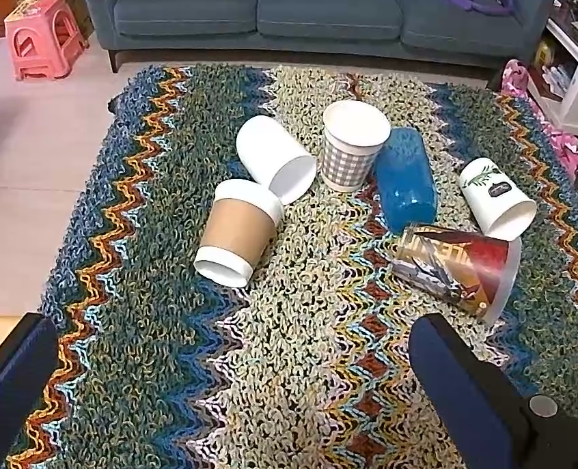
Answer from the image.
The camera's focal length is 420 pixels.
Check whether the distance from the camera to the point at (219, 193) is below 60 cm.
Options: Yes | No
Yes
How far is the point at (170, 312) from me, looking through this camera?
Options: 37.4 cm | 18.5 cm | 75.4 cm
37.4 cm
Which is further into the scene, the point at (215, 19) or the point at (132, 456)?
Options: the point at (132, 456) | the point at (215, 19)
the point at (215, 19)
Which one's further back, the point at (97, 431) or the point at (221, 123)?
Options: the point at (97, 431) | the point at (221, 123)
the point at (221, 123)
